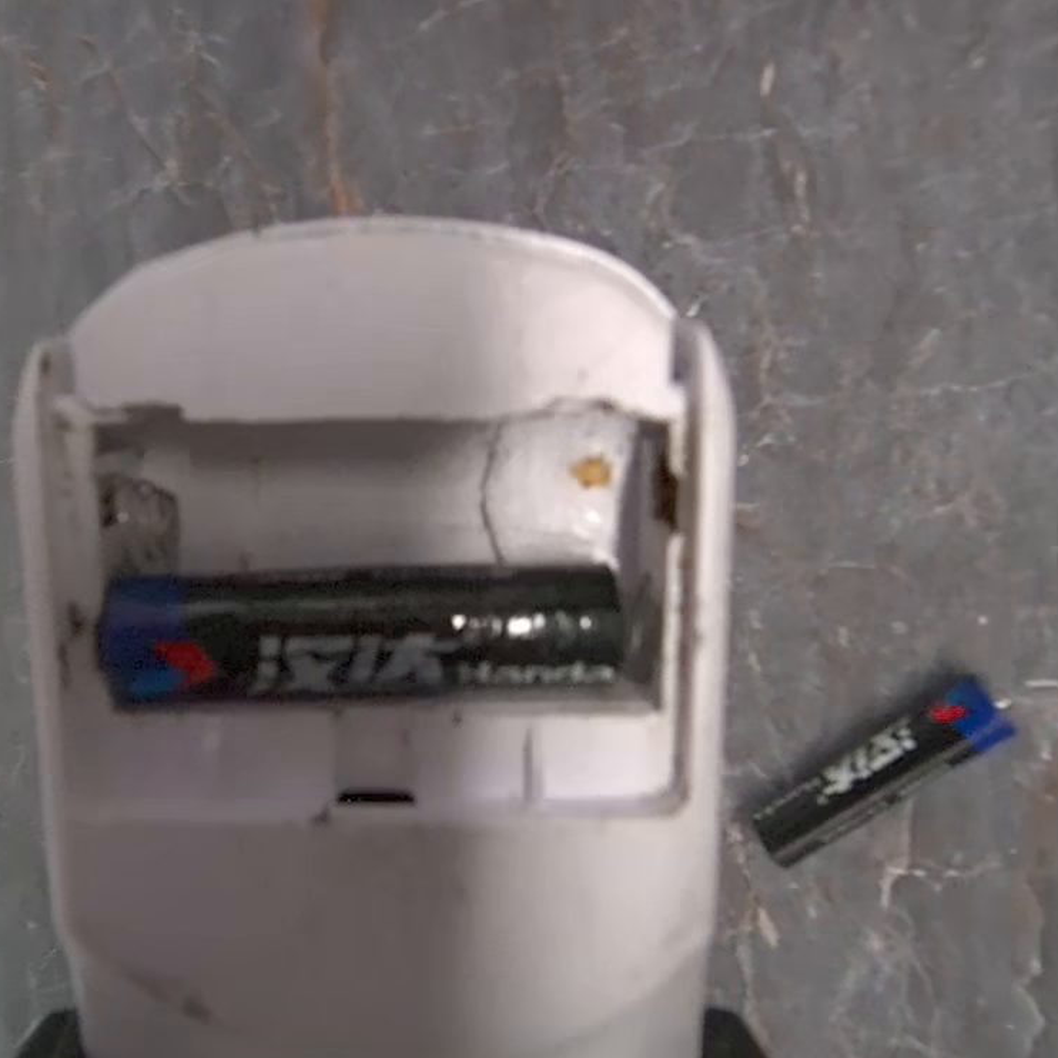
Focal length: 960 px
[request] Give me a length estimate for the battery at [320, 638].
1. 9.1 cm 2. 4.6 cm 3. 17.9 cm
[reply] 2
